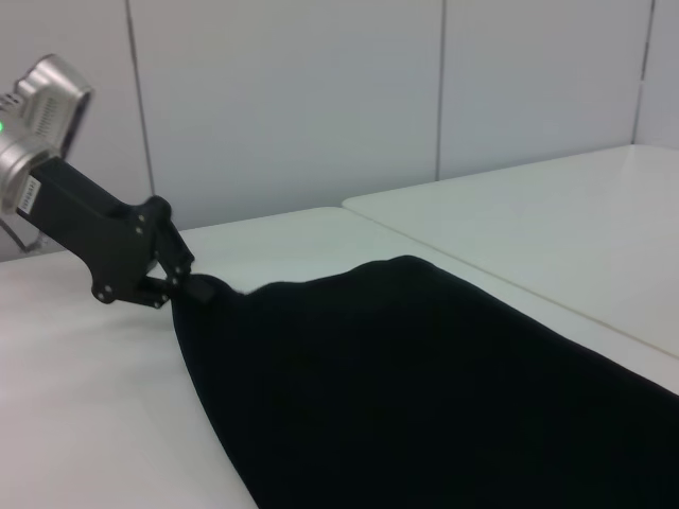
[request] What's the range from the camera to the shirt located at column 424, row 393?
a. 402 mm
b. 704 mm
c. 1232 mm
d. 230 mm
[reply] a
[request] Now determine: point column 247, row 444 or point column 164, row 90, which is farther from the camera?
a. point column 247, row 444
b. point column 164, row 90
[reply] b
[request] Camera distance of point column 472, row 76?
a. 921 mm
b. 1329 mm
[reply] a
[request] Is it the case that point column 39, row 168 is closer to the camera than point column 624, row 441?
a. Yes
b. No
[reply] b
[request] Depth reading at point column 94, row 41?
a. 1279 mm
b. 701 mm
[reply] b
